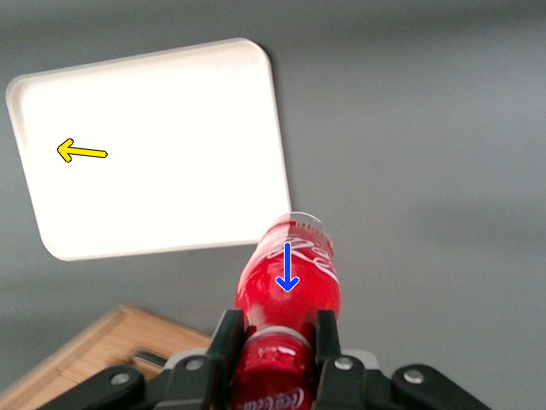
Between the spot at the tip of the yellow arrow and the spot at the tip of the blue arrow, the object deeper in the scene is the spot at the tip of the yellow arrow.
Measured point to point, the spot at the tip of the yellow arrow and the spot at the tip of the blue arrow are 542 mm apart.
